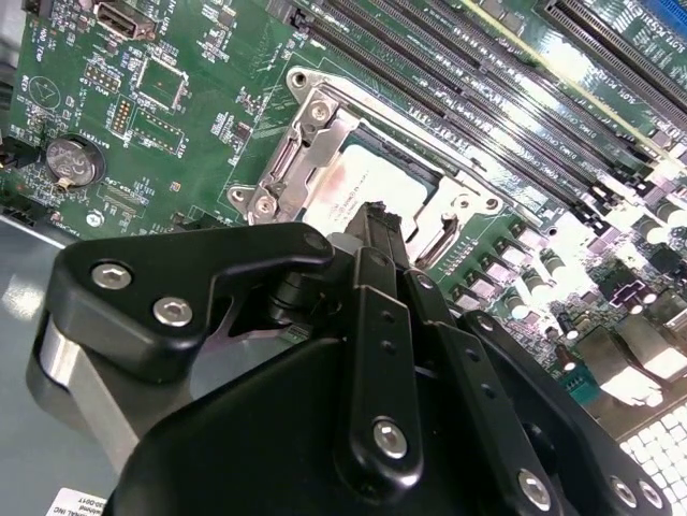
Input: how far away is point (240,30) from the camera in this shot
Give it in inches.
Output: About 6.0 inches
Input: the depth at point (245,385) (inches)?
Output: About 2.8 inches
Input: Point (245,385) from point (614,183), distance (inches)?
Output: About 6.4 inches
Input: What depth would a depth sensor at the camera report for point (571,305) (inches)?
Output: About 8.1 inches
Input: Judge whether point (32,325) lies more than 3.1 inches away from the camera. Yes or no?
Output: Yes
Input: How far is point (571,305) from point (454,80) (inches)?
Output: About 4.9 inches
